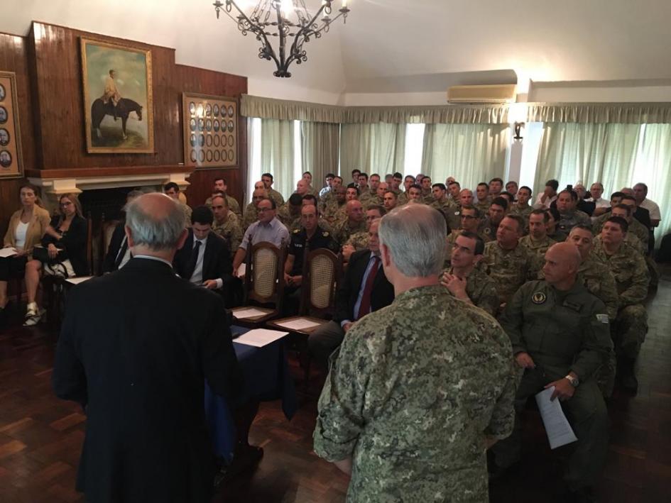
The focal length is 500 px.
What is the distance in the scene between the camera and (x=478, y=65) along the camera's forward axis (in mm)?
8547

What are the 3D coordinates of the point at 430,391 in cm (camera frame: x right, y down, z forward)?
(22, 32, 114)

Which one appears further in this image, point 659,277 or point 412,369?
point 659,277

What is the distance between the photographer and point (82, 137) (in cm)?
609

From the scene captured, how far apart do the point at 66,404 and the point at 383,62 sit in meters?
8.06

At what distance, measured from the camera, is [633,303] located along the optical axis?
12.6 ft

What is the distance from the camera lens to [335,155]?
427 inches

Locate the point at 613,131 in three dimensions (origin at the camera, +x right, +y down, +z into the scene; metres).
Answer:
(4.66, -2.01, 8.29)

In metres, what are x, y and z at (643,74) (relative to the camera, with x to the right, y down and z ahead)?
(4.70, -2.70, 7.56)

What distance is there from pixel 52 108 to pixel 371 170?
6422mm

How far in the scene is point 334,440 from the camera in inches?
47.4

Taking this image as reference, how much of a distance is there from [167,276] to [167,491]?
0.66 m

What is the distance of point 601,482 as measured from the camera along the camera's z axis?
2.59m

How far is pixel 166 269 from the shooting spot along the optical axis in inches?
57.3

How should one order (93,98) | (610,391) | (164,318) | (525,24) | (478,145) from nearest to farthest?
(164,318), (610,391), (93,98), (525,24), (478,145)

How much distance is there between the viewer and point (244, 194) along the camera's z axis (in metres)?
8.77

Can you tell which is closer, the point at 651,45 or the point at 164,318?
the point at 164,318

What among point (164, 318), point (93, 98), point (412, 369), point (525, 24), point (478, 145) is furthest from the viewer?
point (478, 145)

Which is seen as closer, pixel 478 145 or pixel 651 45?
pixel 651 45

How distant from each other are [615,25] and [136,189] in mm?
7075

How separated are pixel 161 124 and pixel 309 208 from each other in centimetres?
371

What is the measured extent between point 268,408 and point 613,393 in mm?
2497

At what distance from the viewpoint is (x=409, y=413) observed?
1.15 meters
